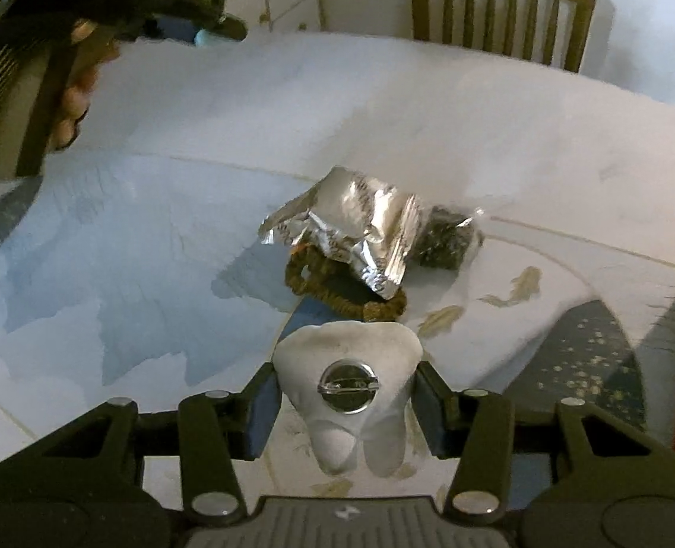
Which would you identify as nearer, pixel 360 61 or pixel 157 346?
pixel 157 346

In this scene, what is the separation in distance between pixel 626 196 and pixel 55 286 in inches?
19.71

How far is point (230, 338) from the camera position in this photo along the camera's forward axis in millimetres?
282

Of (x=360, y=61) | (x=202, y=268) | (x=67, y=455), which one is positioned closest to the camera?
(x=67, y=455)

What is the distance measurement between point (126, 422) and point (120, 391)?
219mm

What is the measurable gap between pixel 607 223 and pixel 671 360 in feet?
0.42

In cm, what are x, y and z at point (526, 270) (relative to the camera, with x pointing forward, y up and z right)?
(29.2, 0.2, 13.2)

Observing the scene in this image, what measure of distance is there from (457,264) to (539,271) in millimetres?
65

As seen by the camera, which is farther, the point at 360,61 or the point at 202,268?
the point at 360,61

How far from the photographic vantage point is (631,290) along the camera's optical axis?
27.1cm

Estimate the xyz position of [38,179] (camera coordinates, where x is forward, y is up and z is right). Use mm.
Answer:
(432, 111, -355)

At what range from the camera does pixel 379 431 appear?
0.441 ft

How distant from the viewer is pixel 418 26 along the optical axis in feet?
3.15

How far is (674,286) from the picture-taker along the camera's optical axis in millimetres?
266

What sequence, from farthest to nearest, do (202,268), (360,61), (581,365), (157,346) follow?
(360,61)
(202,268)
(157,346)
(581,365)

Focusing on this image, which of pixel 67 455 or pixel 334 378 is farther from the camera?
pixel 334 378

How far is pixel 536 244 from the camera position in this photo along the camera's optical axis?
0.30m

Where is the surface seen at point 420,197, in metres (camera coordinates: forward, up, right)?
(0.343, 0.060, 0.065)

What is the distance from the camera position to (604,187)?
335mm

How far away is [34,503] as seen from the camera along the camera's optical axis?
0.152 feet

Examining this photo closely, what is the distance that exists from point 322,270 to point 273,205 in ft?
0.30

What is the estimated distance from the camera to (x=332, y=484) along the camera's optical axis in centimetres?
22.0

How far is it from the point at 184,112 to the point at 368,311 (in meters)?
0.35
